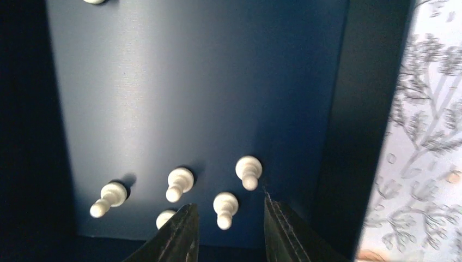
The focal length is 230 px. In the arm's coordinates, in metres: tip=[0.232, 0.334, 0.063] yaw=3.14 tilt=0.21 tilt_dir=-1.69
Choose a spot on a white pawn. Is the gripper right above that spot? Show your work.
White pawn: pixel (225, 201)
Spot straight below the gripper: (235, 171)
Offset right in the picture ≈ -0.007 m
Offset up in the picture ≈ -0.020 m
Picture right, in the arm's axes = (cos(yaw), sin(yaw)) = (cos(3.14), sin(3.14)) = (-1.000, 0.002)
Picture up, in the arm's axes = (-sin(yaw), cos(yaw)) = (-0.002, -1.000)
Move = offset right × picture right + offset up × picture up = -0.007 × (-1.000, 0.002) + (-0.020) × (-0.002, -1.000) = (0.007, 0.020) m
Target = tip + move = (0.232, 0.334) + (0.007, 0.020) = (0.239, 0.354) m
Distance to move = √(0.007² + 0.020²) = 0.021 m
Lined up (within 0.02 m)? 0.021 ≥ 0.02, so no
